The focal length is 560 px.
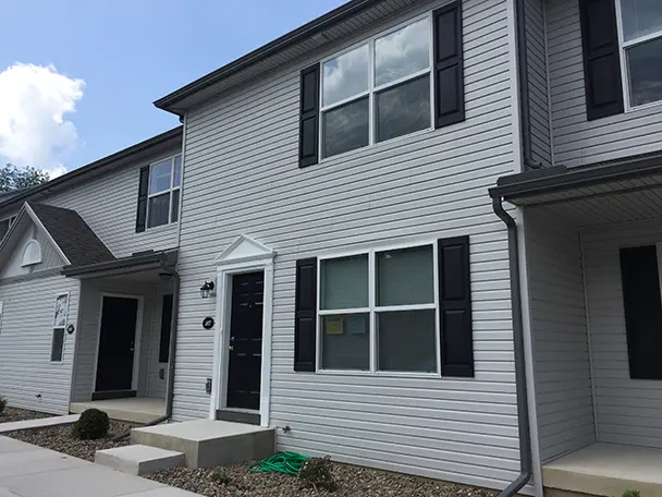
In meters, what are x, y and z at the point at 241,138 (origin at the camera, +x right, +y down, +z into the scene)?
(-1.35, -1.64, 8.40)

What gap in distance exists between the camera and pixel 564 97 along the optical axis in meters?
6.01

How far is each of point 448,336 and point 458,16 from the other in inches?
136

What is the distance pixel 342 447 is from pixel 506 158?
3585 millimetres

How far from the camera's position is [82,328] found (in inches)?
419

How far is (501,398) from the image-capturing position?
5.14m

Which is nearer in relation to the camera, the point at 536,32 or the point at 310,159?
the point at 536,32

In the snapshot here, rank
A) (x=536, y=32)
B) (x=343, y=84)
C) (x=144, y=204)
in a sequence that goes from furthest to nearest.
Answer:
(x=144, y=204) > (x=343, y=84) > (x=536, y=32)

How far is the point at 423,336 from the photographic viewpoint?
5855 mm

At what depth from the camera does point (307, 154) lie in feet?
24.2

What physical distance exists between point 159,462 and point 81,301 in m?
5.61

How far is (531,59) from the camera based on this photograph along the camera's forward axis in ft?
19.4

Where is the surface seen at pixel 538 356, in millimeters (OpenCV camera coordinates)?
(1889, 987, 5102)

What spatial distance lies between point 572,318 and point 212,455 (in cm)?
416

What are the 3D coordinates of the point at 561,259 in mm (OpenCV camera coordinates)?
(2346, 116, 5707)

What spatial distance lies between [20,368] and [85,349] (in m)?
2.45

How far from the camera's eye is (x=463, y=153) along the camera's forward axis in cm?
582

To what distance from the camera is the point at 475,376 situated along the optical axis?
17.5ft

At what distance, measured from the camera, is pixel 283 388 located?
7.10m

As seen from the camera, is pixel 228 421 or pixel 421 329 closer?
pixel 421 329

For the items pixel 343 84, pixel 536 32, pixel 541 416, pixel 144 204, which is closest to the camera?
pixel 541 416

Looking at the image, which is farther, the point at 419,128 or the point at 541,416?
the point at 419,128

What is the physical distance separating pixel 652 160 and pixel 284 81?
5130mm
